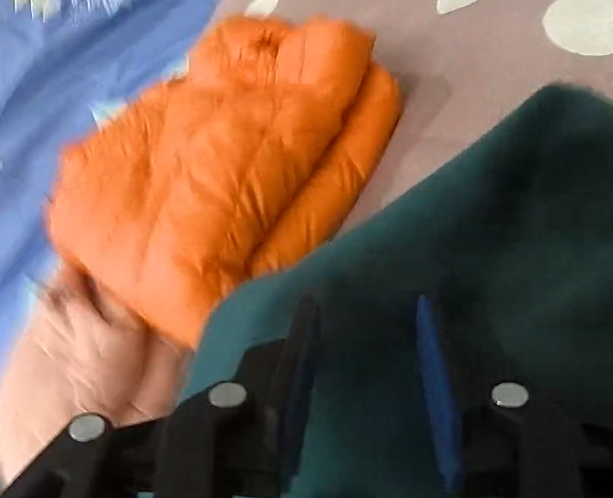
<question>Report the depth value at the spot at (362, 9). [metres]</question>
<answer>It's about 0.445 m away.</answer>
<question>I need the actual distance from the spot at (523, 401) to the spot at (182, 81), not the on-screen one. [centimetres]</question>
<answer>They're about 38.0 cm apart.</answer>
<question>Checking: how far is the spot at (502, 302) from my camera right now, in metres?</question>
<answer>Around 0.121 m.</answer>
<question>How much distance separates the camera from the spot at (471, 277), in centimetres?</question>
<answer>About 12.9 cm.</answer>
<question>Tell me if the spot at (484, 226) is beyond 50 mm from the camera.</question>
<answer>yes</answer>
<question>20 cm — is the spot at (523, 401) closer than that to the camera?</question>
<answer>yes</answer>
